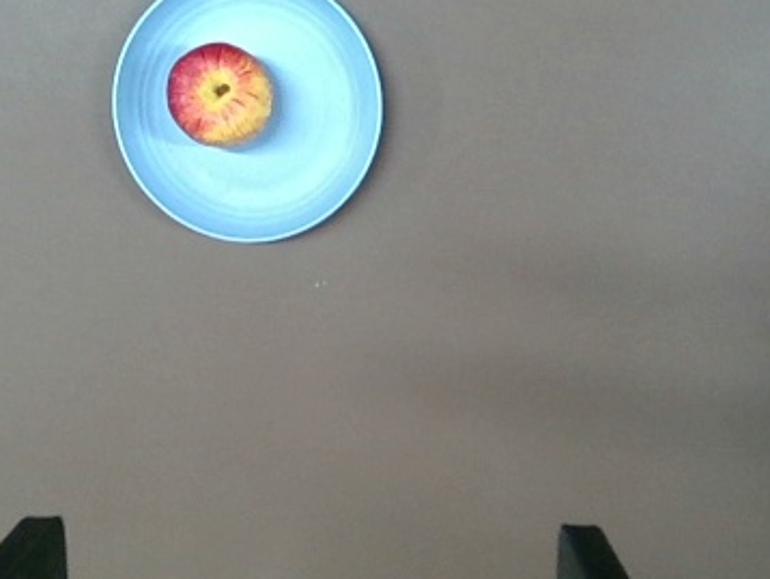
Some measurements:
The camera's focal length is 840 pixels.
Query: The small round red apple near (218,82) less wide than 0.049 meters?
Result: no
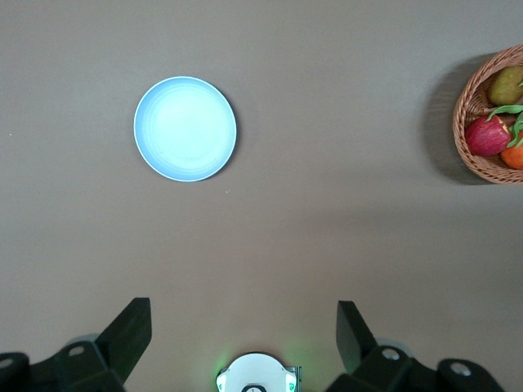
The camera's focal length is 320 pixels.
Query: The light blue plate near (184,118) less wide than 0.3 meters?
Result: yes
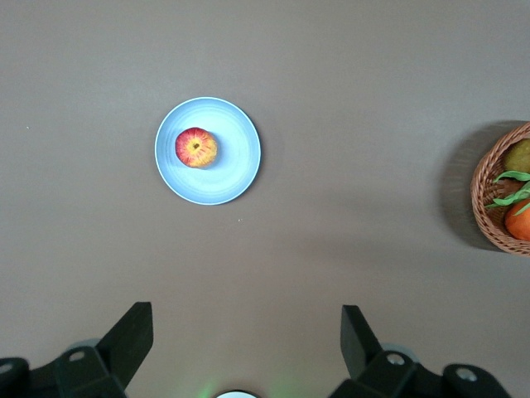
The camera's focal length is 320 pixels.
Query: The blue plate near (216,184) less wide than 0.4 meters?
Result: yes
